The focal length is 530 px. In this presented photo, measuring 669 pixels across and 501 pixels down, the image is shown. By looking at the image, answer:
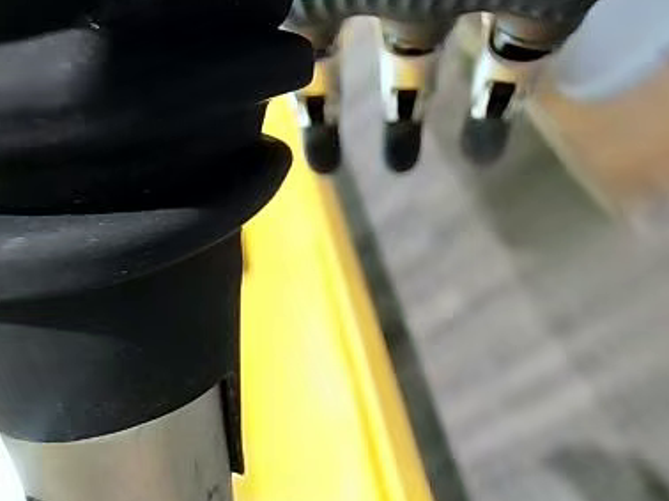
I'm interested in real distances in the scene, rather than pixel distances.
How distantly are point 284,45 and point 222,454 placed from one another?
0.056 metres

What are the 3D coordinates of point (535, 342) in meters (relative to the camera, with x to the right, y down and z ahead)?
(0.221, 0.101, 0.597)

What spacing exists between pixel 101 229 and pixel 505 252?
641 millimetres

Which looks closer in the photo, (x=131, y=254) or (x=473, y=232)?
(x=131, y=254)

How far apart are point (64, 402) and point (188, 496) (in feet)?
0.076

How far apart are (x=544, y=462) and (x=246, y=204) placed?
23.06 inches

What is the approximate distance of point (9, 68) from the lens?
0.139 feet

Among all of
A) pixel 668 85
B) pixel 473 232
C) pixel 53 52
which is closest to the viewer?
pixel 53 52

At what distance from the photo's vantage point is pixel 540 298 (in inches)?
23.96

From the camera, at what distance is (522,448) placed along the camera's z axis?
0.574m

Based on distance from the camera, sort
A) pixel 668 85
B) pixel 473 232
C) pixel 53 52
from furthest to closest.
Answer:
pixel 473 232
pixel 668 85
pixel 53 52

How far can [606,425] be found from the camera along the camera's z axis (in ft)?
1.755

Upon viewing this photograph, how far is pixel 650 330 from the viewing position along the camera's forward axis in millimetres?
535

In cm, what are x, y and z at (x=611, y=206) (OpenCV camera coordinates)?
(30.2, -4.8, 58.6)

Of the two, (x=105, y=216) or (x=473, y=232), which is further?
(x=473, y=232)

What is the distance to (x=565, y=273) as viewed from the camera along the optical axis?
600 millimetres

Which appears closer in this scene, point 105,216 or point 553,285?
point 105,216

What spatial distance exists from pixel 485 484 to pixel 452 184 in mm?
364

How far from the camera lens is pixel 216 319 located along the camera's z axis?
0.069m

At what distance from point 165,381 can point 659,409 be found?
22.42 inches

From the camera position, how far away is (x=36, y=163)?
47mm

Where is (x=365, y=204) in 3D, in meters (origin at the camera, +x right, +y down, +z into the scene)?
(0.048, -0.070, 0.812)

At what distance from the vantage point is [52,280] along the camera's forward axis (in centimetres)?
4.9
